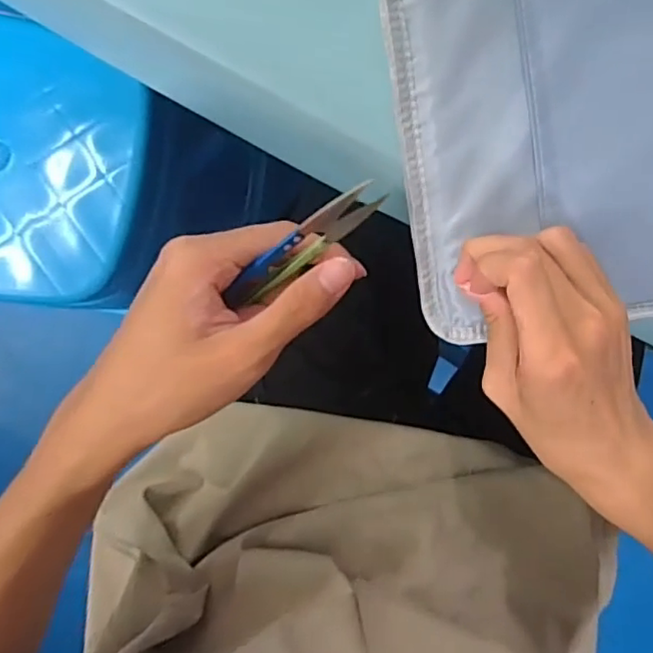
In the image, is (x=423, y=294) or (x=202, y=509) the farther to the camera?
(x=202, y=509)

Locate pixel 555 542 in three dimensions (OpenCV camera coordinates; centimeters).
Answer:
(19.8, 17.8, 49.6)

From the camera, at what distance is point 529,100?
301mm

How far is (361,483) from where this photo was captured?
1.650 ft

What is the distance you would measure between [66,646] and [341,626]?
0.23 metres

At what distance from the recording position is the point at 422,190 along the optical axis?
0.32 m

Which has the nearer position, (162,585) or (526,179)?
(526,179)

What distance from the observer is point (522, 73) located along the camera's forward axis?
30.0 cm

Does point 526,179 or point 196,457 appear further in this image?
point 196,457

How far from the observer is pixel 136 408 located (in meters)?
0.31

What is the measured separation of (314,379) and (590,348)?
0.928 ft

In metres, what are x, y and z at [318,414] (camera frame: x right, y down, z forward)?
(0.004, 0.068, 0.521)

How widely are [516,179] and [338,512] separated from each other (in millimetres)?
300

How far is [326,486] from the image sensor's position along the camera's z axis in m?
0.50

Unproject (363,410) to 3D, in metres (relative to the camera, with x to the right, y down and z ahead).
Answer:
(0.040, 0.067, 0.523)

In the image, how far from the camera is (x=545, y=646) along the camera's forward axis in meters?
0.50

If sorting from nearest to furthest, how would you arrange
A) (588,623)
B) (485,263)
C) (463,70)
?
1. (485,263)
2. (463,70)
3. (588,623)

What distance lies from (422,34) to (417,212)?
0.10 m

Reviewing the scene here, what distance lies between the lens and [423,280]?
335 millimetres

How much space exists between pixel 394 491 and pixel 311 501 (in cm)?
6.3

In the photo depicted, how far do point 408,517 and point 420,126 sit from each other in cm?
31.2

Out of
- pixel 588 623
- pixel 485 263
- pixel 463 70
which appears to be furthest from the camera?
pixel 588 623

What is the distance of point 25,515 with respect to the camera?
34.0 centimetres
